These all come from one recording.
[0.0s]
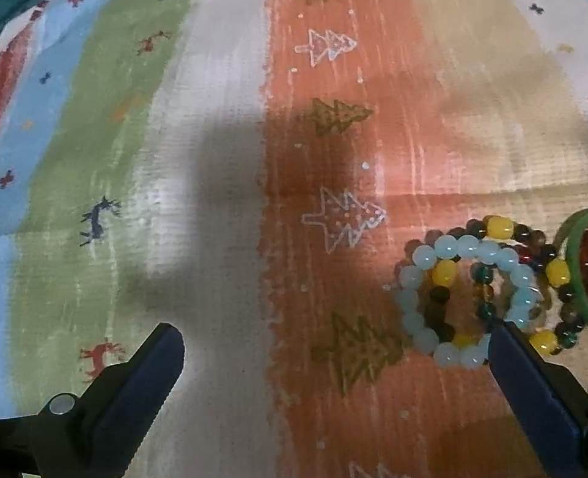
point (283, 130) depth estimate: 21.0 cm.
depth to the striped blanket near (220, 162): 20.6 cm.
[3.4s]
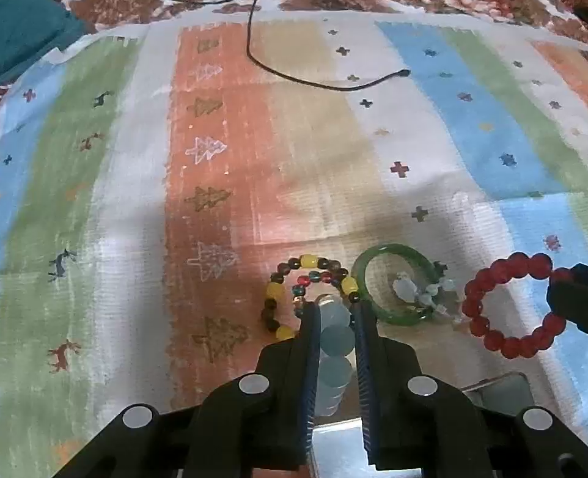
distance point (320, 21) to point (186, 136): 32.4 cm.
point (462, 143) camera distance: 39.2 cm.
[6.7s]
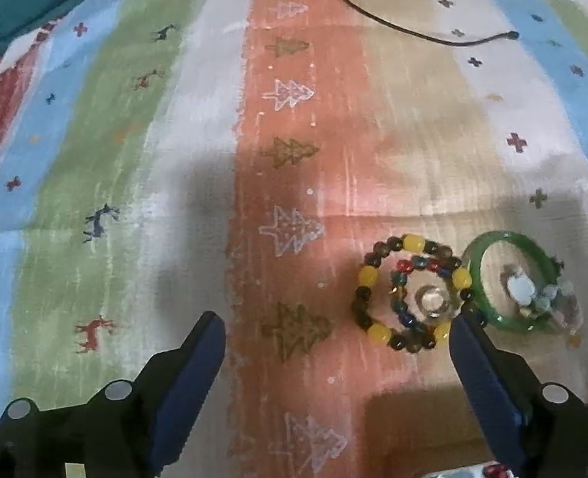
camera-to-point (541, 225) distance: 24.0 cm.
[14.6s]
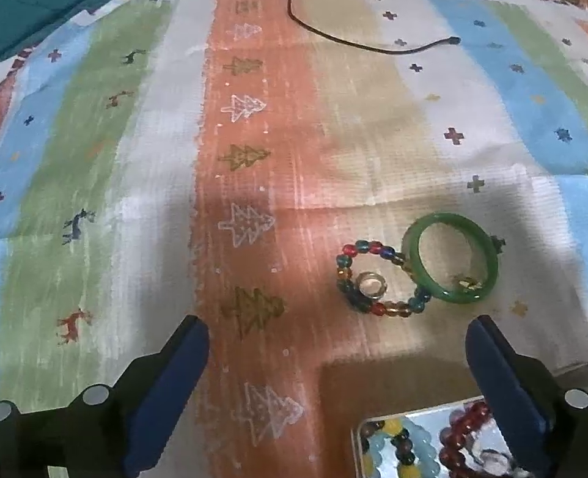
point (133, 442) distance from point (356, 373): 17.9 cm.
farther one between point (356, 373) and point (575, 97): Point (575, 97).
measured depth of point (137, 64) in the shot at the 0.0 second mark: 25.6 cm.
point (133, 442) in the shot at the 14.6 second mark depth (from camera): 6.7 cm.
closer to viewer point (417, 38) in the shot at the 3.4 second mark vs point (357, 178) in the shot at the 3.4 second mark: Point (357, 178) in the shot at the 3.4 second mark.
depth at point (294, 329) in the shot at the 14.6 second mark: 23.8 cm.
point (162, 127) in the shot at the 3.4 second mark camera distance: 39.0 cm.
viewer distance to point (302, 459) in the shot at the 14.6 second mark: 19.4 cm.
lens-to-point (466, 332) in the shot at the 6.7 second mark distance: 9.5 cm.
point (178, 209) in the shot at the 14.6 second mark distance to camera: 28.2 cm.
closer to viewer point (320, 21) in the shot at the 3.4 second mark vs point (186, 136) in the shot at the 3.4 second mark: Point (186, 136) in the shot at the 3.4 second mark.
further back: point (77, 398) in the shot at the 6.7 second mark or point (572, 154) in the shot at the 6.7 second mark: Point (572, 154) in the shot at the 6.7 second mark.
